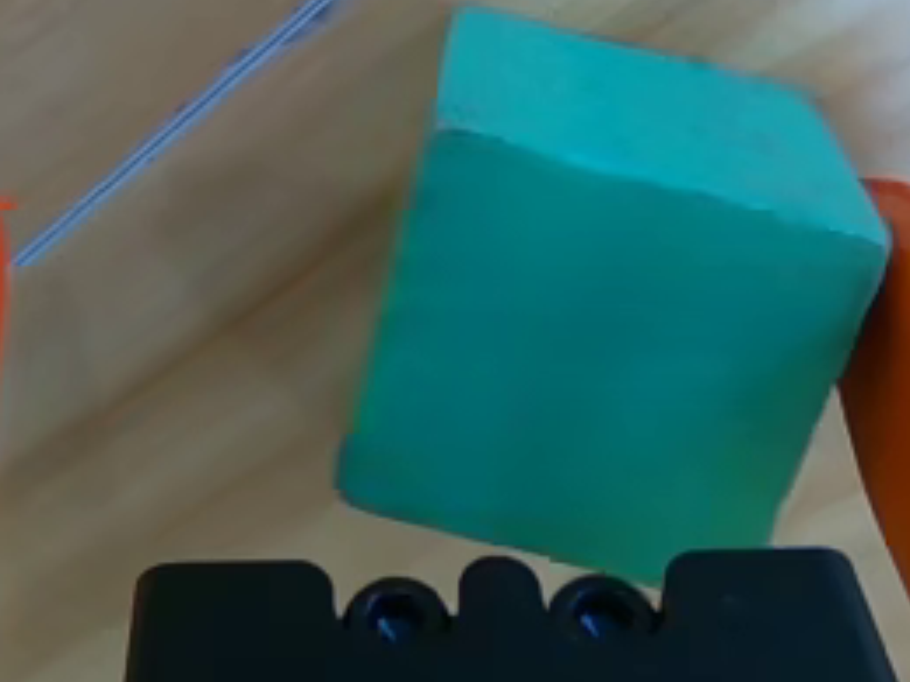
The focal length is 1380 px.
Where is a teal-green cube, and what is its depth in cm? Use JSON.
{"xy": [642, 257], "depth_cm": 11.3}
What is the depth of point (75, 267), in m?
0.172
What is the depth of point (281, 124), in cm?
16.2
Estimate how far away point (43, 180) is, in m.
0.168
